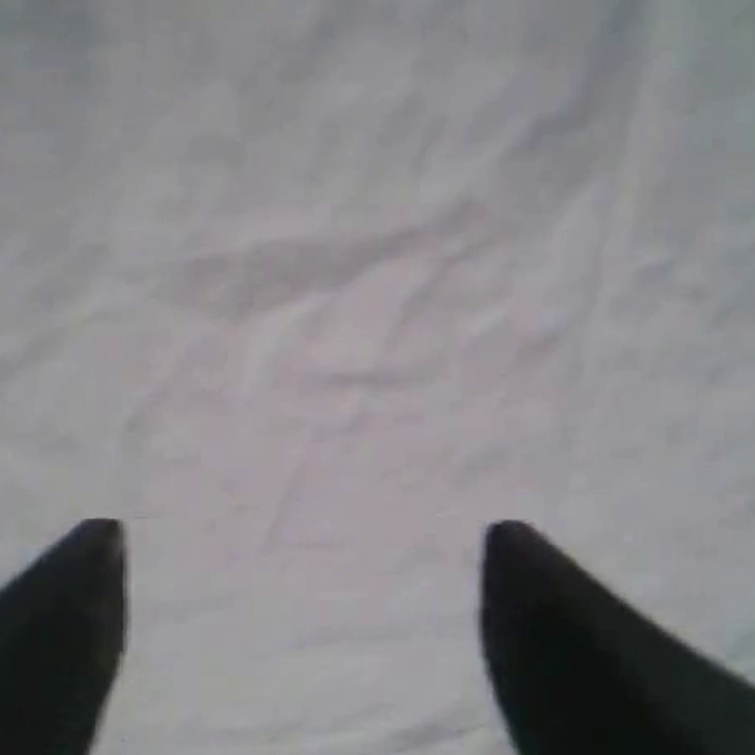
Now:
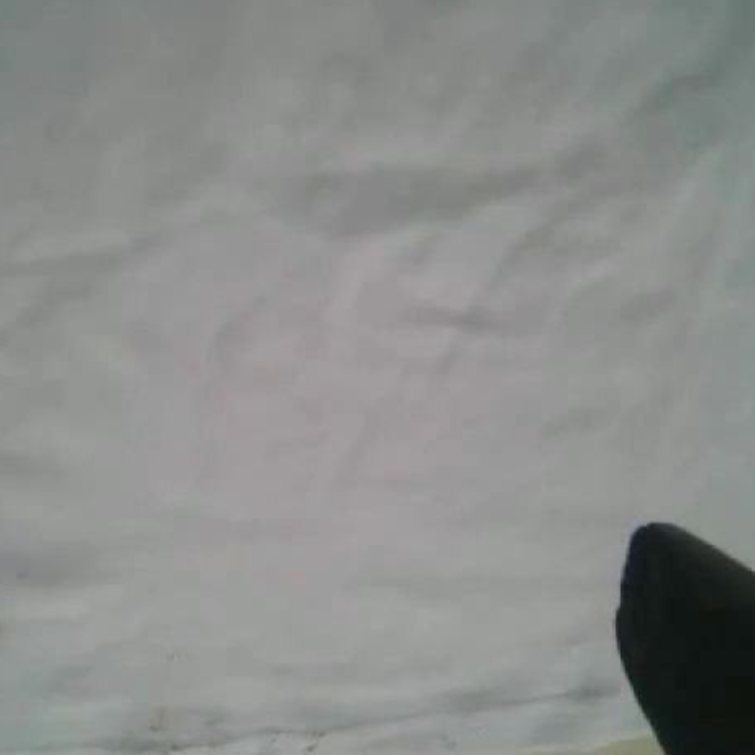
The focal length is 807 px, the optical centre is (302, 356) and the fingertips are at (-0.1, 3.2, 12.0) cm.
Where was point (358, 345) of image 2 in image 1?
[266, 417]
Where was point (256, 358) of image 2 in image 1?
[167, 443]
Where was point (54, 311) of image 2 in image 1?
out of view
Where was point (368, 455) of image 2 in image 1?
[292, 518]
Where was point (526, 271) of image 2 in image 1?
[422, 325]
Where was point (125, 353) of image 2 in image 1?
[31, 456]
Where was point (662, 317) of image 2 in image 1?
[556, 351]
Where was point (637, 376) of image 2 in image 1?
[537, 410]
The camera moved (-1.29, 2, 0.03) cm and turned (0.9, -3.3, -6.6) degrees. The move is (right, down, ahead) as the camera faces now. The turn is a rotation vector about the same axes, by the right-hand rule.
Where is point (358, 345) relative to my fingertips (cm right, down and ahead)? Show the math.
Match in image 1: (266, 417)
Lens distortion: small
With the camera's turn undone = (266, 417) rotated by (-0.9, 3.3, 6.6) degrees = (305, 428)
Parallax in y = 428 - 345 = 83 px
Pixels from centre = 428 - 356 = 72 px
Depth = (focal length * move down - pixels from centre * move ahead) / parallax = (807 * 2 - 72 * 0.03) / 83 = (1614 - 2.16) / 83 = 1611.84 / 83 = 19.4 cm
Right of the camera = (x - centre x) * depth / focal length = (358 - 302) * 19.4 / 807 = 1.3 cm
Down from the camera = (y - centre y) * depth / focal length = (345 - 356) * 19.4 / 807 = -0.3 cm
From the fingertips = (right, down, depth) - fingertips = (1.3, -0.3, 19.4) - (-0.1, 3.2, 12.0) = (1.4, -3.5, 7.4) cm
Would the fingertips close on that exact spot? no
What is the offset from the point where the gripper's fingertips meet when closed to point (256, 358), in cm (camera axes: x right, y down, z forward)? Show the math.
Match in image 1: (167, 443)
Lens distortion: small
With the camera's turn undone = (167, 443) rotated by (-0.9, 3.3, 6.6) degrees = (204, 442)
Parallax in y = 442 - 358 = 84 px
Pixels from centre = 442 - 356 = 86 px
Depth = (focal length * move down - pixels from centre * move ahead) / parallax = (807 * 2 - 86 * 0.03) / 84 = (1614 - 2.58) / 84 = 1611.42 / 84 = 19.2 cm
Right of the camera = (x - centre x) * depth / focal length = (256 - 302) * 19.2 / 807 = -1.1 cm
Down from the camera = (y - centre y) * depth / focal length = (358 - 356) * 19.2 / 807 = 0.0 cm
From the fingertips = (right, down, depth) - fingertips = (-1.1, 0.0, 19.2) - (-0.1, 3.2, 12.0) = (-1.0, -3.2, 7.2) cm
Would the fingertips close on that exact spot? no
